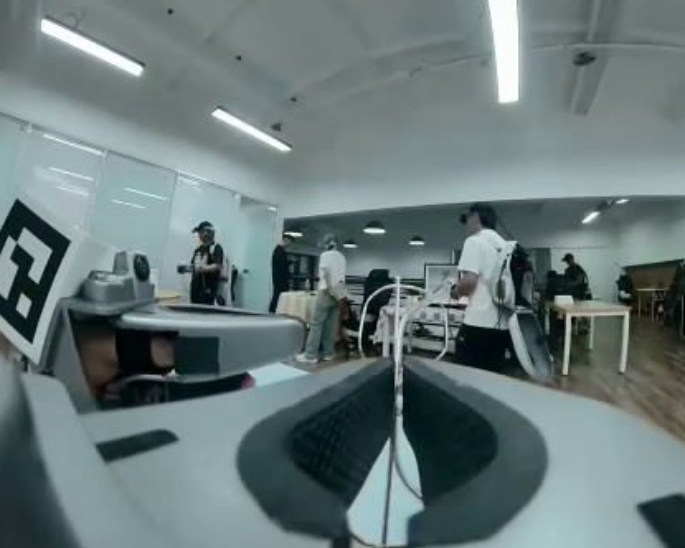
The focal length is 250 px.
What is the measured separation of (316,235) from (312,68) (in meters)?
3.624

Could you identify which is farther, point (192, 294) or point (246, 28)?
point (192, 294)

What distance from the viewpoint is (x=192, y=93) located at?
3.090 metres

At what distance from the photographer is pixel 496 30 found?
1003mm

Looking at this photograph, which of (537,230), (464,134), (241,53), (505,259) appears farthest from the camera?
(537,230)

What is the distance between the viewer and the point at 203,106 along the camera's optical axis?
3.401 meters

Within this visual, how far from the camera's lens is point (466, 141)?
2976 mm

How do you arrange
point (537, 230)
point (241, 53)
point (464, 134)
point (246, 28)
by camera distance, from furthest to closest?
point (537, 230) → point (464, 134) → point (241, 53) → point (246, 28)

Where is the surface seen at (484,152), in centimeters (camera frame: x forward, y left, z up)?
(284.5, -194.7, 169.1)

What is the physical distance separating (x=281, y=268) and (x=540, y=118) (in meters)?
4.838

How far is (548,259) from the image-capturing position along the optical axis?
165.71 inches

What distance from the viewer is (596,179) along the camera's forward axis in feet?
6.492

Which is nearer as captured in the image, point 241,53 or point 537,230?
point 241,53

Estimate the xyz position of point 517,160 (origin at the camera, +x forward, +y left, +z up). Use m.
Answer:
(2.593, -2.317, 1.501)

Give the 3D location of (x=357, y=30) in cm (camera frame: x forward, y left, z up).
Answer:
(198.5, -2.2, 262.0)

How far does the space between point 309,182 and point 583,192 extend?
456.7 cm

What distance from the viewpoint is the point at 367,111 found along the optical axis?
349.2 cm

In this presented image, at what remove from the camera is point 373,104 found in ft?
10.827

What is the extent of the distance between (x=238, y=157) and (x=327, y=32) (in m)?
2.698

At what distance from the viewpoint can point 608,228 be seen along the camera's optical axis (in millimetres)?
3363

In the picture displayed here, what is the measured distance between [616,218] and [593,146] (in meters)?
2.879

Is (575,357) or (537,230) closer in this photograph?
(575,357)

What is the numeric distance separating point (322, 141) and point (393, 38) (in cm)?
262.9
